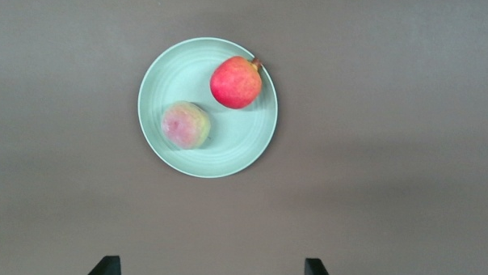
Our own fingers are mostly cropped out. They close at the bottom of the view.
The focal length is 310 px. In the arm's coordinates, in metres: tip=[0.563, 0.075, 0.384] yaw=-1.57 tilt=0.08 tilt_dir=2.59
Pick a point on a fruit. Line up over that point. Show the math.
Fruit: at (235, 84)
Where the gripper would land: (237, 144)
Error right in the picture: about 0.000 m
Error up in the picture: about 0.099 m
Picture right, in the arm's axes = (cos(yaw), sin(yaw)) = (cos(-1.57), sin(-1.57)) = (0.001, -1.000)
Picture up, in the arm's axes = (-sin(yaw), cos(yaw)) = (1.000, 0.001)
Move = error right * picture right + error up * picture up = 0.000 * (0.001, -1.000) + 0.099 * (1.000, 0.001) = (0.099, 0.000) m
Target = tip + move = (0.563, 0.075) + (0.099, 0.000) = (0.662, 0.075) m
Distance to move = sqrt(0.099^2 + 0.000^2) = 0.099 m
Already lined up (within 0.02 m)? 0.099 >= 0.02, so no
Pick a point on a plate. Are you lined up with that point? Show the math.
Plate: at (178, 76)
Where the gripper would land: (237, 144)
Error right in the picture: about -0.097 m
Error up in the picture: about 0.115 m
Picture right, in the arm's axes = (cos(yaw), sin(yaw)) = (cos(-1.57), sin(-1.57)) = (0.001, -1.000)
Picture up, in the arm's axes = (-sin(yaw), cos(yaw)) = (1.000, 0.001)
Move = error right * picture right + error up * picture up = -0.097 * (0.001, -1.000) + 0.115 * (1.000, 0.001) = (0.115, 0.097) m
Target = tip + move = (0.563, 0.075) + (0.115, 0.097) = (0.678, 0.172) m
Distance to move = sqrt(0.115^2 + 0.097^2) = 0.150 m
Lined up (within 0.02 m)? 0.150 >= 0.02, so no
